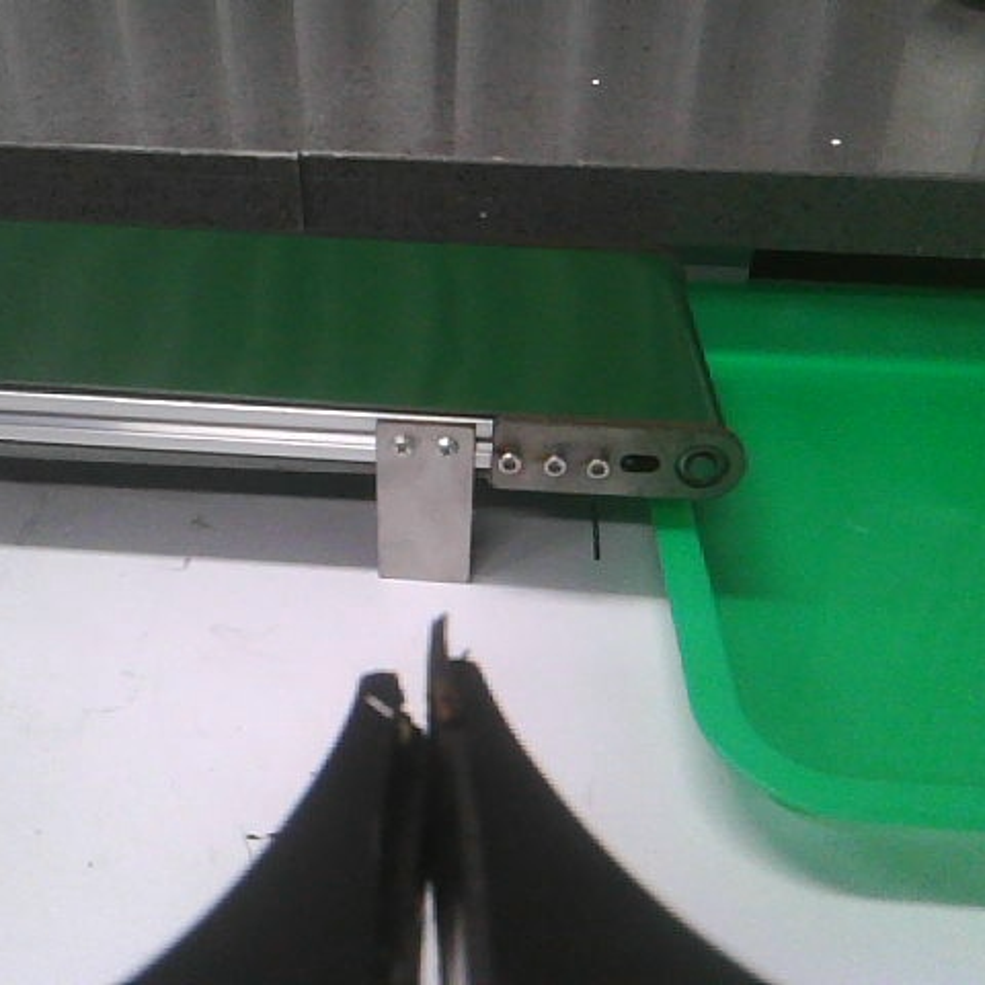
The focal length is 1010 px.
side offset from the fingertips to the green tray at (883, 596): 16.6 cm right.
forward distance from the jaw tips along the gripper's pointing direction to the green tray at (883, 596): 22.8 cm.
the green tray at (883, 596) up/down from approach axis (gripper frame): 9.9 cm down.
